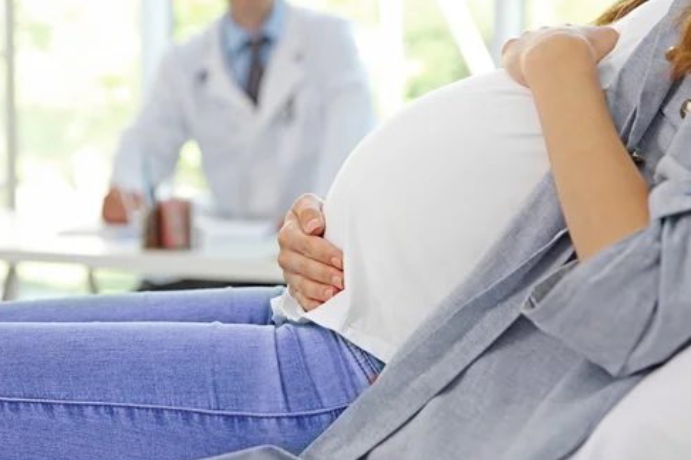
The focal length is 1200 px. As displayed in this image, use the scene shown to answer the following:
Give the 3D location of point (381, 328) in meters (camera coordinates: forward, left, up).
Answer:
(1.26, -0.04, -0.10)

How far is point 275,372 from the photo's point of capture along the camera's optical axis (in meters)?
1.20

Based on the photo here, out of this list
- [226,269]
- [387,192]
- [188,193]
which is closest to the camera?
[387,192]

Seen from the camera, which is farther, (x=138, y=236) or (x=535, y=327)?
(x=138, y=236)

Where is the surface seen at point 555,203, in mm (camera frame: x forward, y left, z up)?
(1189, -207, 26)

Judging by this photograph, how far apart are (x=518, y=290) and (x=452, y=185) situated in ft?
0.47

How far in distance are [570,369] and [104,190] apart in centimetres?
430

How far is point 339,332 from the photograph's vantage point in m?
1.26

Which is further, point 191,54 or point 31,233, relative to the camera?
point 191,54

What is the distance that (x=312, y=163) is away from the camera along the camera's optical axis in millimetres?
3569

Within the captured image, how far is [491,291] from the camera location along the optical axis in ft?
3.88

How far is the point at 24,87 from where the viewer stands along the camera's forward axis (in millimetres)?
5158

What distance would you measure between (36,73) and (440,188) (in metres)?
4.18

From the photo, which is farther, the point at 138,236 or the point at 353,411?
the point at 138,236

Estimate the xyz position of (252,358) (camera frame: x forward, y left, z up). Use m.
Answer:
(1.21, 0.09, -0.13)

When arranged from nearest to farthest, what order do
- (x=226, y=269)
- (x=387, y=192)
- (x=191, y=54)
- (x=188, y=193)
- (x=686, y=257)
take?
(x=686, y=257) → (x=387, y=192) → (x=226, y=269) → (x=191, y=54) → (x=188, y=193)

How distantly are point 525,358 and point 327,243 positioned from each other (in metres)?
0.30

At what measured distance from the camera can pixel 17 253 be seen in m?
2.59

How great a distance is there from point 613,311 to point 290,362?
34cm

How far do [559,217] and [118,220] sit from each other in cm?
186

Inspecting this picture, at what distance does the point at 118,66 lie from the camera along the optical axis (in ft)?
16.9

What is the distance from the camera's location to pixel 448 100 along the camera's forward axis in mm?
1362

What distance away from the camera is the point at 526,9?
4697 millimetres
